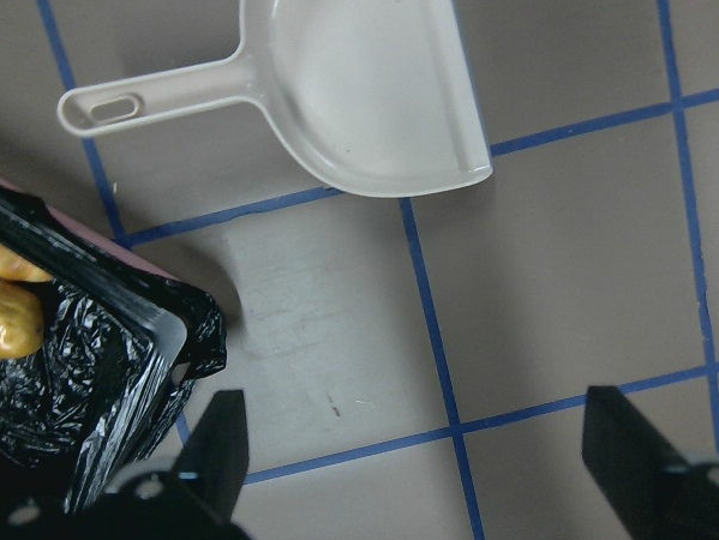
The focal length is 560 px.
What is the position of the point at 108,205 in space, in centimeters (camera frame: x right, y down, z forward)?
(-21.1, -5.4, 47.1)

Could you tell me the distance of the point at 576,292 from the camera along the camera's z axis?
1.584 feet

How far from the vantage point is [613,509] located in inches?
4.83

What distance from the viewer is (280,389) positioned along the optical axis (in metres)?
0.485

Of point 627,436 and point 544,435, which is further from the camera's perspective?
point 544,435

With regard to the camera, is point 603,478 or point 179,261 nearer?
point 603,478

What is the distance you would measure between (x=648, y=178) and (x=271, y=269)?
33.5 centimetres

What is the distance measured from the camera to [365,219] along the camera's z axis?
0.476 meters

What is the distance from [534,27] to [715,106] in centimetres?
17.2

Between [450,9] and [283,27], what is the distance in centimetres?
13.4

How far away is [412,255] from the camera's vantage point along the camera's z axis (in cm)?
47.8

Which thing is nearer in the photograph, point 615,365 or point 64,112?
point 64,112

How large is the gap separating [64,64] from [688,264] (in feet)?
1.833

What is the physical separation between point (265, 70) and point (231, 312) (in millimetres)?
206

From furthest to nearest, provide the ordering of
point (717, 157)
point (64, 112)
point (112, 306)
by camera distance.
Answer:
point (717, 157) > point (64, 112) > point (112, 306)

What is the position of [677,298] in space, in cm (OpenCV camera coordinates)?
(28.0, 2.5, 48.4)

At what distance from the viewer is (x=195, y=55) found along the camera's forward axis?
0.468 m

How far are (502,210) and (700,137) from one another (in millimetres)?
184

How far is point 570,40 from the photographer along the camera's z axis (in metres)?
0.470

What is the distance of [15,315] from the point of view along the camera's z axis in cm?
43.4

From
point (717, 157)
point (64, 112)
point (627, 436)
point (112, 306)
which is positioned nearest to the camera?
point (627, 436)

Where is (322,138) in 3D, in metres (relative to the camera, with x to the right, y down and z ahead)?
(-0.031, -0.108, 0.458)

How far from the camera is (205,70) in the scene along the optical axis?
0.440 meters
